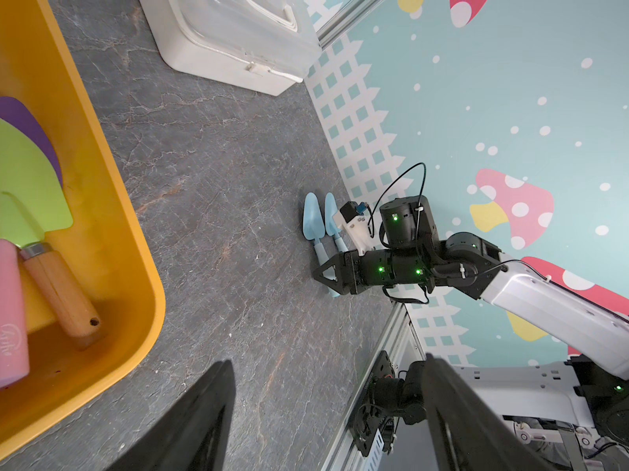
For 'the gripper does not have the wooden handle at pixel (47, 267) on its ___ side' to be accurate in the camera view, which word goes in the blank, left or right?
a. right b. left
a
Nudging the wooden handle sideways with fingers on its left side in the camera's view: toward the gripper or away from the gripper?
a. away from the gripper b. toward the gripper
b
